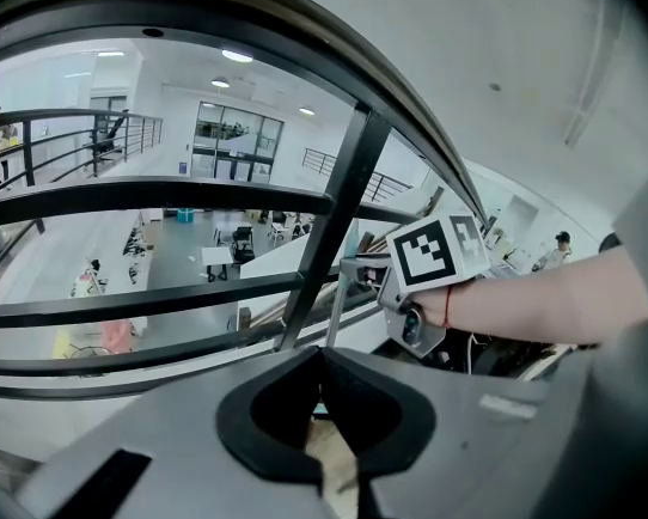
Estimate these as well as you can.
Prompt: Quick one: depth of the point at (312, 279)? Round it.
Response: I'd estimate 15 inches.

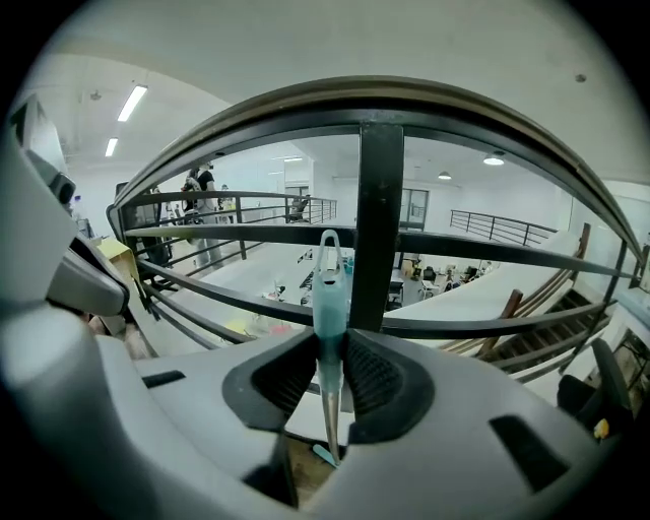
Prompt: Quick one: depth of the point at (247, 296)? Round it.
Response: I'd estimate 14 inches.

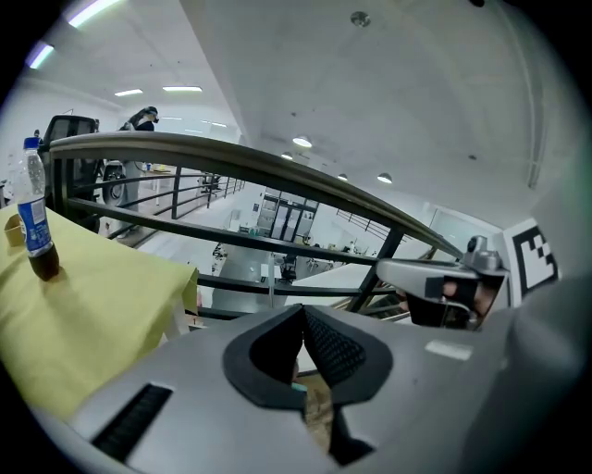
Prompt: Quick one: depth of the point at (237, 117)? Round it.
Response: I'd estimate 96 inches.

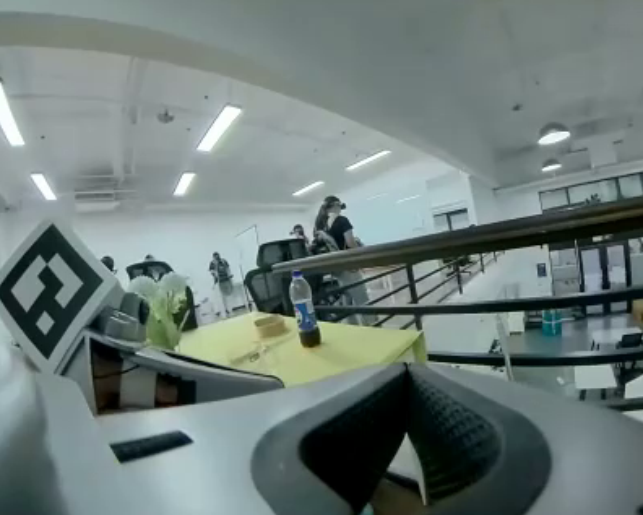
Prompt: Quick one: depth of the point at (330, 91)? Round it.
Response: I'd estimate 68 inches.

